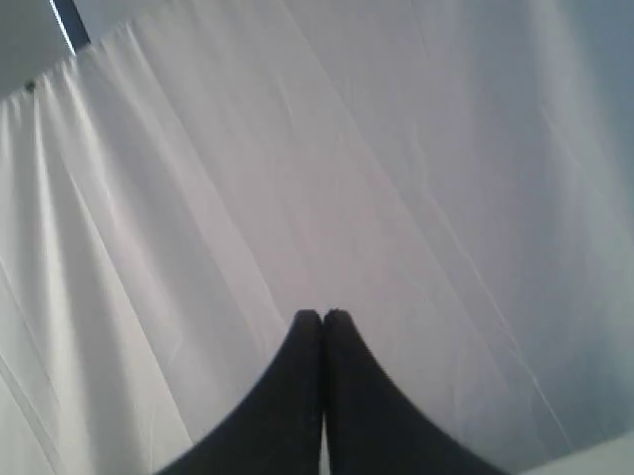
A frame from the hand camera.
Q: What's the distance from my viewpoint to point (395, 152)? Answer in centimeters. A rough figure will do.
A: 39 cm
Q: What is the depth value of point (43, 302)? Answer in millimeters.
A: 455 mm
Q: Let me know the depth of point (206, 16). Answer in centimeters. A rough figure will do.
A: 41 cm
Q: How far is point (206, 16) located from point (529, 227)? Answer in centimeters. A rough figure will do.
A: 31 cm
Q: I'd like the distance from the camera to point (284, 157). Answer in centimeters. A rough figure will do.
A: 41 cm
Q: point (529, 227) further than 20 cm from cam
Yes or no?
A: yes
